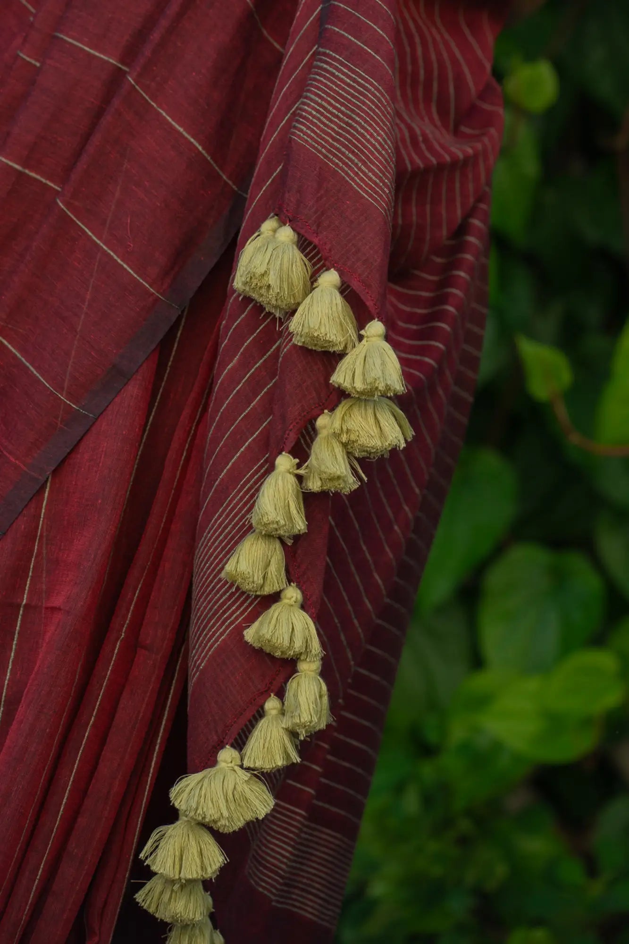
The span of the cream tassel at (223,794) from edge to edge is 2 inches.
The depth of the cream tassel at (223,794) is 24 inches.
